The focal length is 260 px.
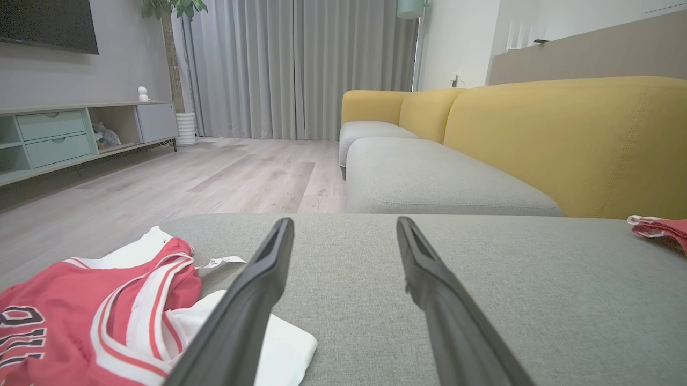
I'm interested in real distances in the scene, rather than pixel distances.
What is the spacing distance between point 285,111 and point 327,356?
3.643 metres

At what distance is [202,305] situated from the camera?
23.6cm

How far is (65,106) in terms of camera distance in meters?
1.446

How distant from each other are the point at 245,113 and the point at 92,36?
5.665ft

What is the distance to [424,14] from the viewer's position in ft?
9.653

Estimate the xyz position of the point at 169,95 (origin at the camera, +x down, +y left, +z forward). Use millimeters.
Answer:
(-1256, 1990, 2937)

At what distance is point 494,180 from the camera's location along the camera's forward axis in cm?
78.6

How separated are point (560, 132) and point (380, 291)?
0.842 meters

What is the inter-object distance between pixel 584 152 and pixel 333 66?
10.533 ft

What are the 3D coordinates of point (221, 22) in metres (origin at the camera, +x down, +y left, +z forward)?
(-2.223, 1.493, 3.118)

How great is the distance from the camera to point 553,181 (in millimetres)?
780

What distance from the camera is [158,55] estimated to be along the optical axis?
272.2cm

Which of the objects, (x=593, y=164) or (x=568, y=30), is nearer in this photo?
(x=593, y=164)

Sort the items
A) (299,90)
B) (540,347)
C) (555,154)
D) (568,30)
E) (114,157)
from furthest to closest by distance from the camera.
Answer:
(299,90), (114,157), (568,30), (555,154), (540,347)

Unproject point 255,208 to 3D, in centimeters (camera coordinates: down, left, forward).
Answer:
(1.9, 47.4, 141.0)

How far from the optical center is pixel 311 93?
11.273 feet

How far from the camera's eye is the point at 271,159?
2.460 metres

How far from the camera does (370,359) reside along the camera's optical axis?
21.0cm

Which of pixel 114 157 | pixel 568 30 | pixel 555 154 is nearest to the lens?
pixel 555 154

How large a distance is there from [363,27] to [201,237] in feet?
11.875

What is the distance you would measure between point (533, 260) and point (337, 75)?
352.1cm

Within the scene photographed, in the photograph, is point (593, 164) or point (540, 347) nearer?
point (540, 347)

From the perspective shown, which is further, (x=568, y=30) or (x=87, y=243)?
(x=568, y=30)
